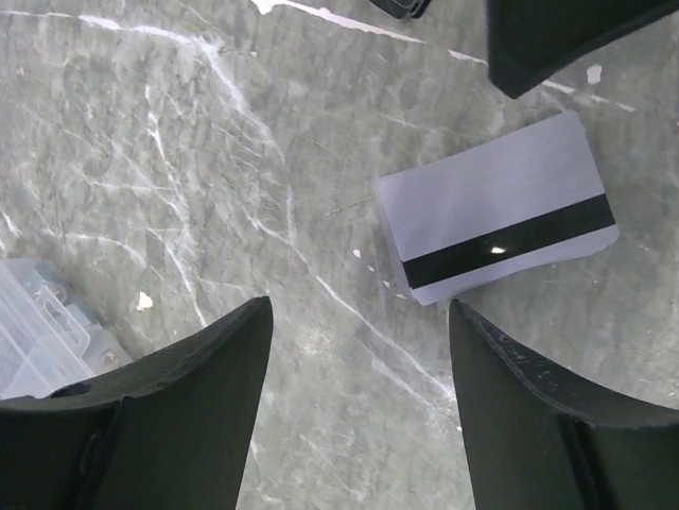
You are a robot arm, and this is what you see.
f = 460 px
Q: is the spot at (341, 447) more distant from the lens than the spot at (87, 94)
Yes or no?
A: No.
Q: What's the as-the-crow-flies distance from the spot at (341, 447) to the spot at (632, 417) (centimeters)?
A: 19.4 centimetres.
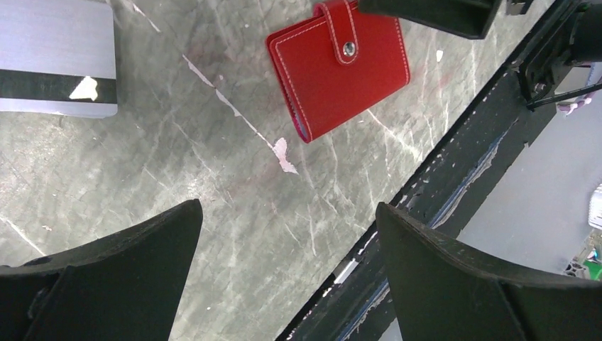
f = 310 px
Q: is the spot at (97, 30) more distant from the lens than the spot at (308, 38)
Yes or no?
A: No.
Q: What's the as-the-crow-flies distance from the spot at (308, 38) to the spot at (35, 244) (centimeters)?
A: 20.4 centimetres.
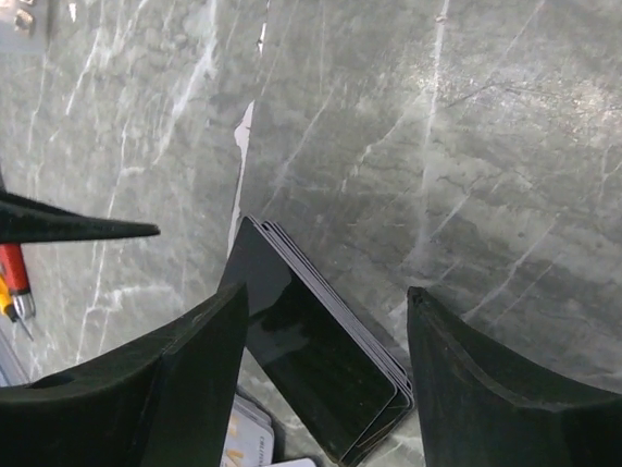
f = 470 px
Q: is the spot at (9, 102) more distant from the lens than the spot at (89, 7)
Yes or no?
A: Yes.
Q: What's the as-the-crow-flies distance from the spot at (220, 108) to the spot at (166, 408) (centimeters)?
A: 15.0 centimetres.
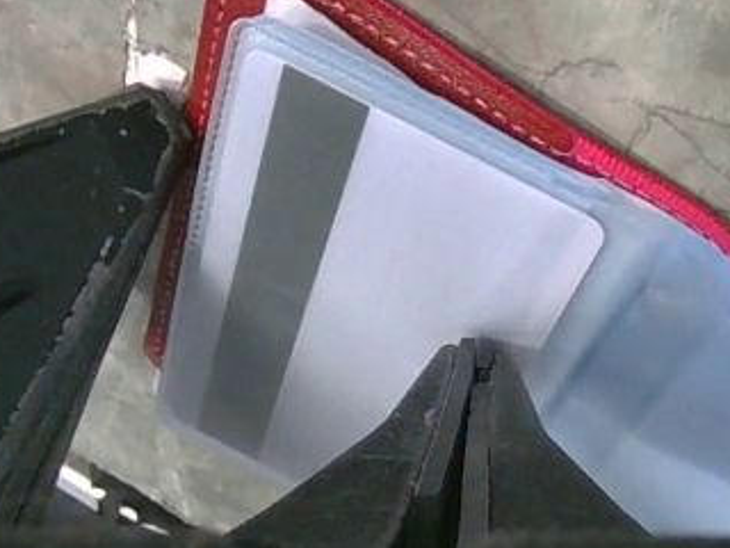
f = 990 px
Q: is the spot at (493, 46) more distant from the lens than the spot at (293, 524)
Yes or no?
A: Yes.
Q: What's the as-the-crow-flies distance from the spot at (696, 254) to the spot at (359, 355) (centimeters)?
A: 5.9 centimetres.
